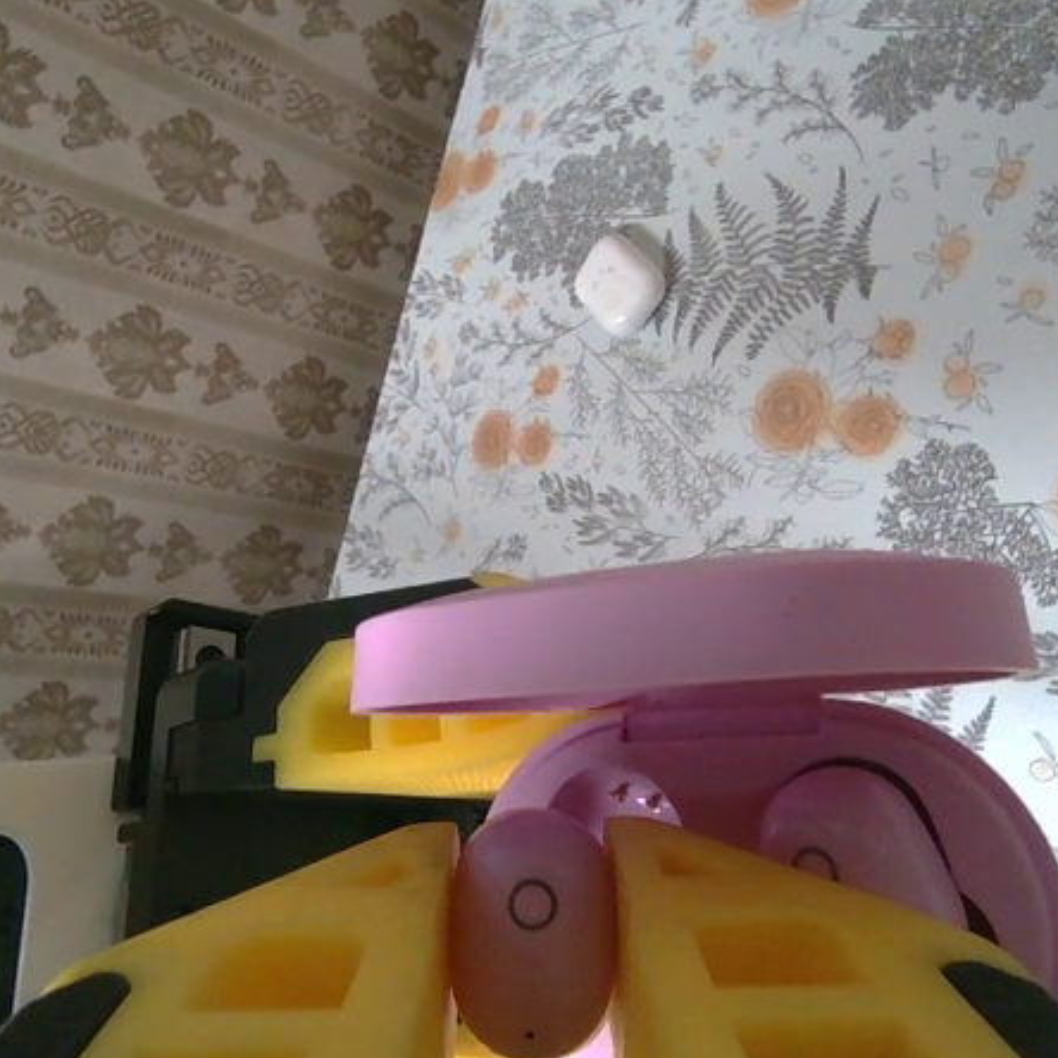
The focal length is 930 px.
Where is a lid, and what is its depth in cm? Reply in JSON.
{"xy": [806, 623], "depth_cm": 6.3}
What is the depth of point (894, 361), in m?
0.413
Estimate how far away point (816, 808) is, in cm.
8.5
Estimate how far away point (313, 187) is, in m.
0.720
